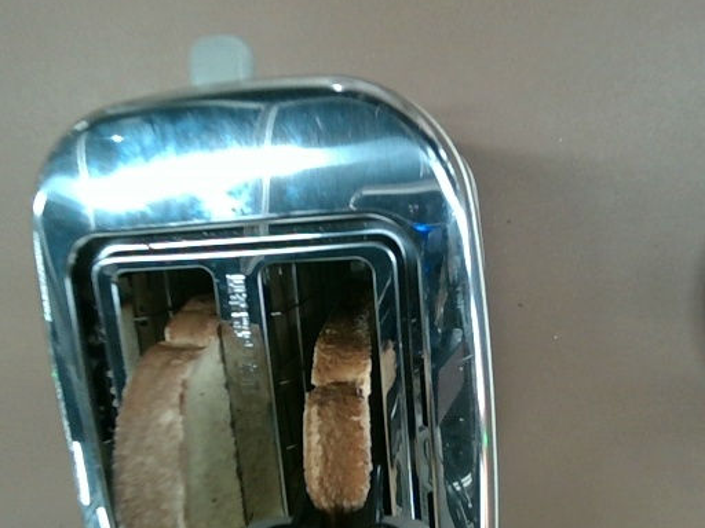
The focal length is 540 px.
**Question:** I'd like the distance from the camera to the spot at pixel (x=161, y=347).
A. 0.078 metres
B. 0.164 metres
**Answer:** B. 0.164 metres

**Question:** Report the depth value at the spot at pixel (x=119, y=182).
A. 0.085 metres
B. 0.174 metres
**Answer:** B. 0.174 metres

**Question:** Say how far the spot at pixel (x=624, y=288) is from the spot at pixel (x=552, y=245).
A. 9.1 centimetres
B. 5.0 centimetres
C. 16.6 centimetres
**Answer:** B. 5.0 centimetres

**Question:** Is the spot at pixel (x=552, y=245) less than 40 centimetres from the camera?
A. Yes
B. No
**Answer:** A. Yes

